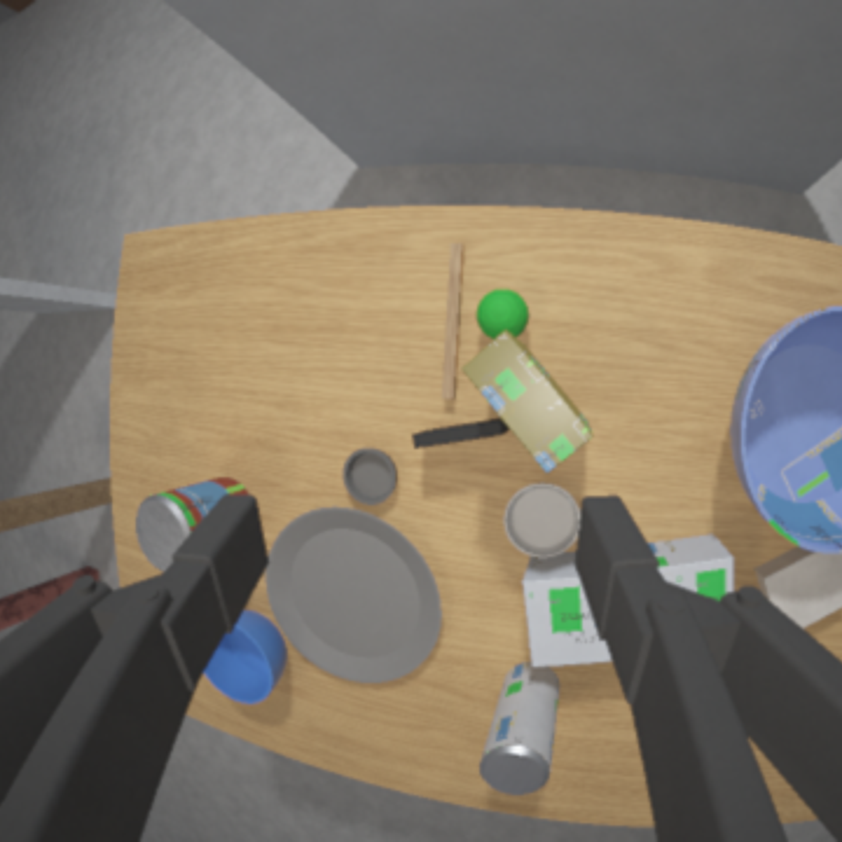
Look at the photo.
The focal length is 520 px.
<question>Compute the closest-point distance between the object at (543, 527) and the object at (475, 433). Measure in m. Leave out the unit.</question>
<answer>0.05</answer>
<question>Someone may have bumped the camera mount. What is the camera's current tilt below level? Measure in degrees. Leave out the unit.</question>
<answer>73</answer>
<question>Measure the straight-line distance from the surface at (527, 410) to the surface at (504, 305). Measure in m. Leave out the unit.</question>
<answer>0.11</answer>
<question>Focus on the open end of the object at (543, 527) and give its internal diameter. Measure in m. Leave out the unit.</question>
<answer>0.06</answer>
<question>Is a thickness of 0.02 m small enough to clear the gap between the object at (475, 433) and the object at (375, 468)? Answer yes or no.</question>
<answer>yes</answer>
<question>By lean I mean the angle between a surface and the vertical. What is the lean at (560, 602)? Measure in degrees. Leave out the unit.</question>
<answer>90</answer>
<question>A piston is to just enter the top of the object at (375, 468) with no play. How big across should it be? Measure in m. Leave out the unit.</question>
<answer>0.04</answer>
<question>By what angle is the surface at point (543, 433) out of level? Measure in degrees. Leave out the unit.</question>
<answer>0</answer>
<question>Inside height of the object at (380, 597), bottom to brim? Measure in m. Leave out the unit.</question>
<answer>0.01</answer>
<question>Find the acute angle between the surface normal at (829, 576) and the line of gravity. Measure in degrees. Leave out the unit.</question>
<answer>0</answer>
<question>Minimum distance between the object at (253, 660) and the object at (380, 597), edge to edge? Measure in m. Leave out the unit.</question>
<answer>0.01</answer>
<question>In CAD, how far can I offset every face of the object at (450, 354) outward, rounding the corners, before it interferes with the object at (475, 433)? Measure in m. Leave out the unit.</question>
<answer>0.02</answer>
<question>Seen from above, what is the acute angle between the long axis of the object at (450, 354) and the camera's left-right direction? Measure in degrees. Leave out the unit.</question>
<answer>87</answer>
